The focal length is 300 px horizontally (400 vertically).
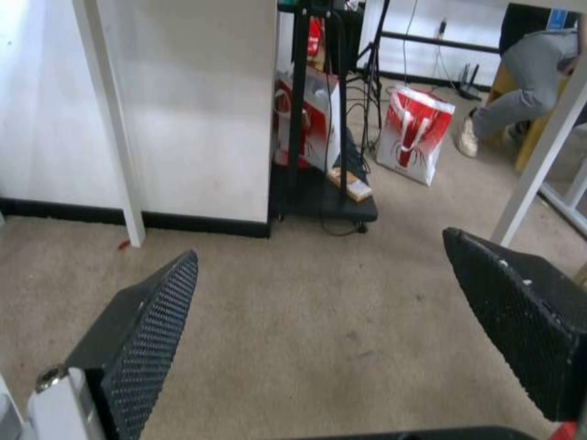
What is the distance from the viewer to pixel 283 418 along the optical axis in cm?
67.6

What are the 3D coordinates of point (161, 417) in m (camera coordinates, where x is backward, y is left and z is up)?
(-0.646, 0.297, -0.314)

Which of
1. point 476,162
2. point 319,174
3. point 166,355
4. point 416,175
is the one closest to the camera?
point 166,355

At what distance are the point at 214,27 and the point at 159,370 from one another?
83.5 centimetres

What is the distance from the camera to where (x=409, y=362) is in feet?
2.671

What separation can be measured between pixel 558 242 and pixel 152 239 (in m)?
1.676

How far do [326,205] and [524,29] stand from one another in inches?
56.25

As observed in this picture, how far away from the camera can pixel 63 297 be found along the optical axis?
82.4 cm

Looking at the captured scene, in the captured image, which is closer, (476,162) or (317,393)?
(317,393)

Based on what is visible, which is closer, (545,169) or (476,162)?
(545,169)

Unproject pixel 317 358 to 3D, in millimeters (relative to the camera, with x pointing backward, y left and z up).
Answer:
(-789, -58, -264)

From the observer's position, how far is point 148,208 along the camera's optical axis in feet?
3.357

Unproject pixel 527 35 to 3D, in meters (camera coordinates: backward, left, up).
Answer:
(-1.591, -1.251, 0.781)

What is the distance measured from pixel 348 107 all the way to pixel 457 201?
98.0cm

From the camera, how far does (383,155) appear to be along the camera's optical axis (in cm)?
156.6

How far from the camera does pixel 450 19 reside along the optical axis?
2.667 meters

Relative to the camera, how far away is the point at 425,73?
2.843 m

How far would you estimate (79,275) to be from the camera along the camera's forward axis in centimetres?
88.1

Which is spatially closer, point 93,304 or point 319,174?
point 93,304

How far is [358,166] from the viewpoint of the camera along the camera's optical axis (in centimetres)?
135.6

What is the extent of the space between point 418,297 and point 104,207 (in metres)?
1.096

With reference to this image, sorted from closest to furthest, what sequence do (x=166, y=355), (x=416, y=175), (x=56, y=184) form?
(x=166, y=355)
(x=56, y=184)
(x=416, y=175)
